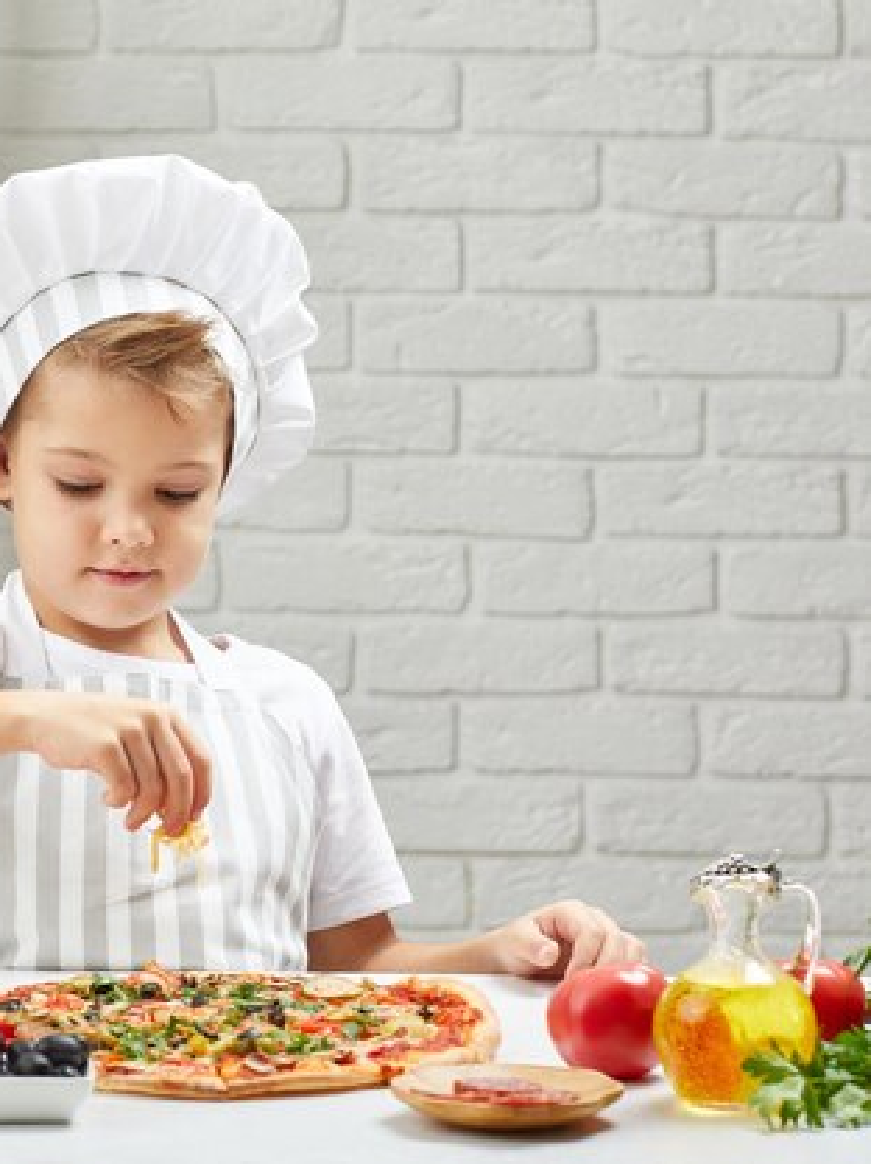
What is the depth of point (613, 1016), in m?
2.152
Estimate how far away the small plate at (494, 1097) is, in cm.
205.4
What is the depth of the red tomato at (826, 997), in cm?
220.6
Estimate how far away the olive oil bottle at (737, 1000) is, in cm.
207.7
